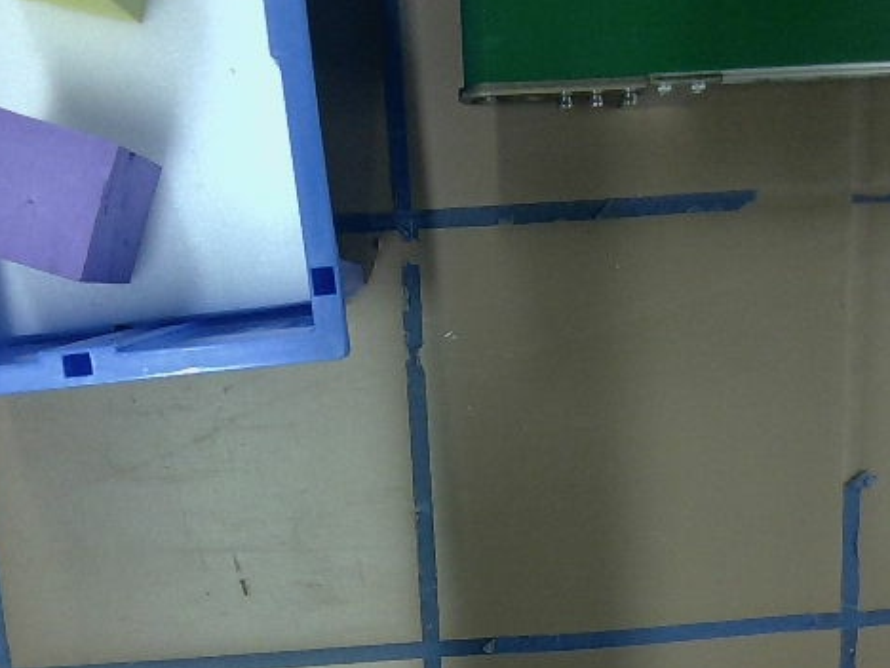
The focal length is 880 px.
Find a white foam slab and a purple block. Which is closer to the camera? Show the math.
White foam slab: at (181, 86), depth ≈ 42.2 cm
Purple block: at (54, 200), depth ≈ 37.1 cm
Comparison: 37.1 < 42.2
Closer: purple block
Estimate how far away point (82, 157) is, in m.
0.368
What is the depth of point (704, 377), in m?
0.475
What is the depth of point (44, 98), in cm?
42.2
